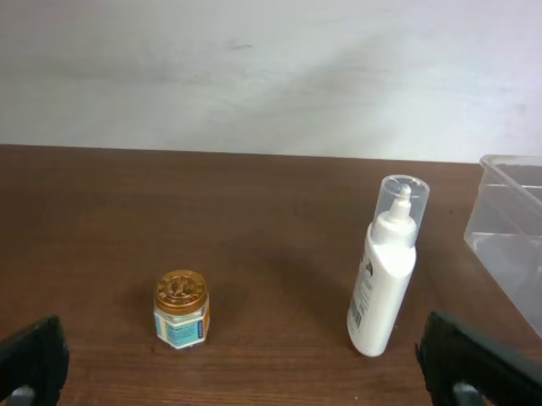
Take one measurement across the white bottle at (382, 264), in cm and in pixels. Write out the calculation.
Actual span ≈ 3.3 cm
Opposite edges: (361, 259), (411, 271)
Span in the image = √((411 − 361)² + (271 − 259)²) = 51 px
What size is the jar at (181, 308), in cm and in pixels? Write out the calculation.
Actual span ≈ 5.9 cm
Opposite edges: (178, 270), (184, 346)
Span in the image = √((184 − 178)² + (346 − 270)²) = 76 px
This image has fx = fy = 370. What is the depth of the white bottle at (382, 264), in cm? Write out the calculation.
Depth = focal length × actual span / span in the image = 370 × 3.3 / 51 = 23.9 cm
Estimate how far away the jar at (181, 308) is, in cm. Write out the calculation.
Depth = focal length × actual span / span in the image = 370 × 5.9 / 76 = 28.7 cm
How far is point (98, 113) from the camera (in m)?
0.615
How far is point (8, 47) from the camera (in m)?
0.570
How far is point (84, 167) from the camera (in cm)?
57.6
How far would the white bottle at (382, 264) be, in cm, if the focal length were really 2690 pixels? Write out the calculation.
Depth = focal length × actual span / span in the image = 2690 × 3.3 / 51 = 174.1 cm
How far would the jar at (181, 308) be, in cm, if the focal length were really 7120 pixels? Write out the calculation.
Depth = focal length × actual span / span in the image = 7120 × 5.9 / 76 = 552.7 cm
